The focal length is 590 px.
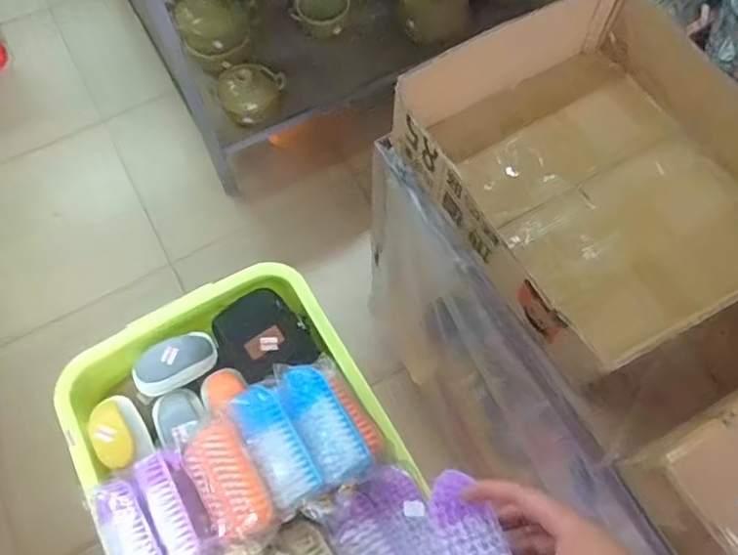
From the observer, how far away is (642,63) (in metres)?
0.95

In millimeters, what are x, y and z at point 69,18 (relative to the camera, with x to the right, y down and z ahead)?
(-1143, -991, 2247)

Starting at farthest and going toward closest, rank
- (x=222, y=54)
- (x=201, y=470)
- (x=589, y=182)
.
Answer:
1. (x=222, y=54)
2. (x=589, y=182)
3. (x=201, y=470)

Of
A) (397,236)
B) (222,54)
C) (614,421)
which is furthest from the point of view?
(222,54)

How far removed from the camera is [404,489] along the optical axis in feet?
2.23

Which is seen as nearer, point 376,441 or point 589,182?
point 376,441

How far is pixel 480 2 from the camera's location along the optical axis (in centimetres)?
181.9

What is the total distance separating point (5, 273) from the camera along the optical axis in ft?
5.49

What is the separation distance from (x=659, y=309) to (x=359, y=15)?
1.35 meters

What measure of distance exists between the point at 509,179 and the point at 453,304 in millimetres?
215

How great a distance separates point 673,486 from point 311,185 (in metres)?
1.37

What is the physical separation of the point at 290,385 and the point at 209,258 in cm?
116.0

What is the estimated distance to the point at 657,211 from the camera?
0.90m

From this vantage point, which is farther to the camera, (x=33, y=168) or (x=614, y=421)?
(x=33, y=168)

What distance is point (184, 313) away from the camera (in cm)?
87.4

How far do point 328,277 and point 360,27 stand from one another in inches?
30.83

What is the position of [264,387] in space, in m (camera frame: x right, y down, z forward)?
(-0.122, 0.128, 0.683)

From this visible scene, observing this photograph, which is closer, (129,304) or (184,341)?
(184,341)

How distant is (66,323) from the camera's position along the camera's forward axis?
1.65 meters

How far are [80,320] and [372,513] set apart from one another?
1.28 m

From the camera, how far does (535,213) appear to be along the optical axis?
903mm

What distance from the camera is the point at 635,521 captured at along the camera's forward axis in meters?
0.73

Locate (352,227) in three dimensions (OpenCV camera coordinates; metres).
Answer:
(-0.050, -0.157, 1.841)
